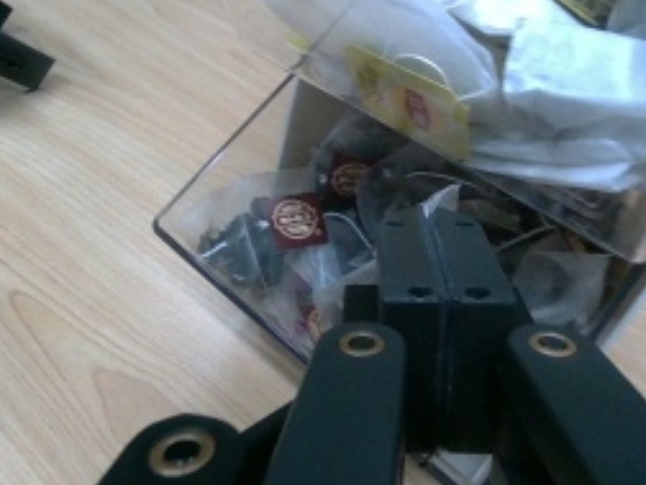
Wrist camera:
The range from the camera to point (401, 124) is fourteen centimetres.
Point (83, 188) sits thirty-one centimetres from the camera.
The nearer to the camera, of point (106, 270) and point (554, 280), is point (554, 280).
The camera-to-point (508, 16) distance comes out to ten centimetres.
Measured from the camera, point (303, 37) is thirteen centimetres away.
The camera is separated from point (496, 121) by eleven centimetres.
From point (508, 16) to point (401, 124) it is four centimetres.
